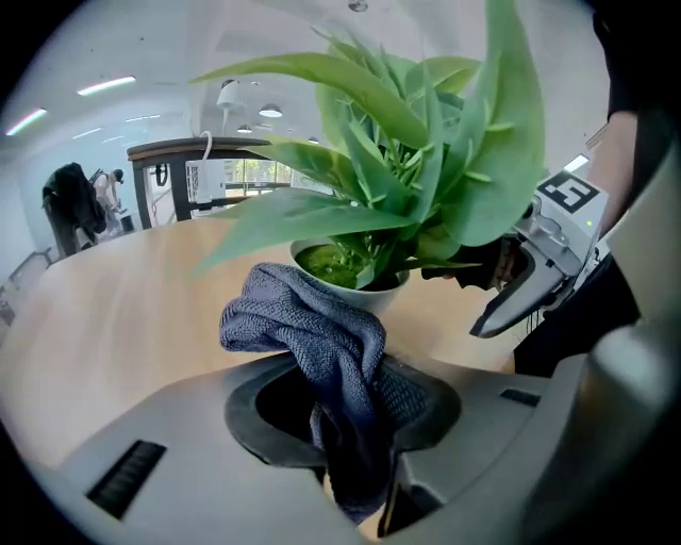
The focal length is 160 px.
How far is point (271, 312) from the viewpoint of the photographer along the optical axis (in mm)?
69

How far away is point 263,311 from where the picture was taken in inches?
2.72

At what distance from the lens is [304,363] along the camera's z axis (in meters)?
0.067

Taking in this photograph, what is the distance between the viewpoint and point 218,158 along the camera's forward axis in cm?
41.8

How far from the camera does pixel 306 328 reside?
71 mm
